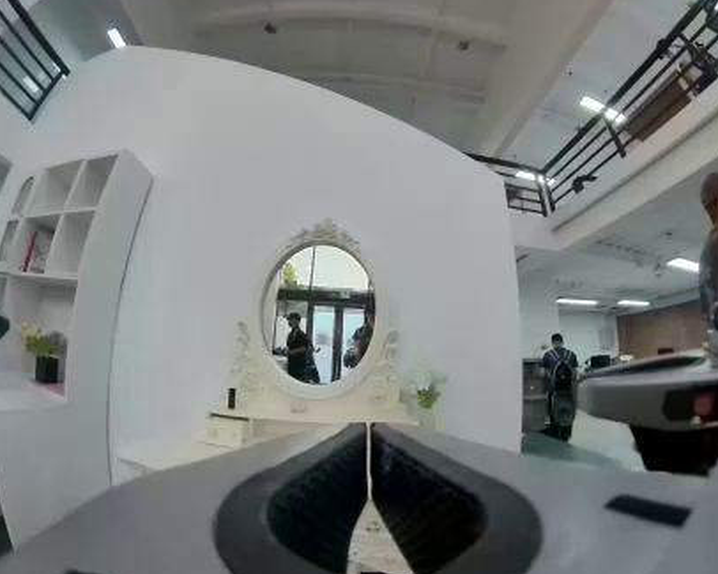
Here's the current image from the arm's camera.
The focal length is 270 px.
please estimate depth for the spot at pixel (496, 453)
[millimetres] 74 millimetres or so.
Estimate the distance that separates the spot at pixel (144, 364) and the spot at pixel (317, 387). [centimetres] That's roughly 79.2 centimetres.
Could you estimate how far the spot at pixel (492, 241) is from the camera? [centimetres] 116.1 centimetres from the camera.
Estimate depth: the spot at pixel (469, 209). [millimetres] I'd estimate 1195 millimetres.
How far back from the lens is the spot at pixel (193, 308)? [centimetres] About 103.8 centimetres.
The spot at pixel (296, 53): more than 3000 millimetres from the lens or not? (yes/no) Yes
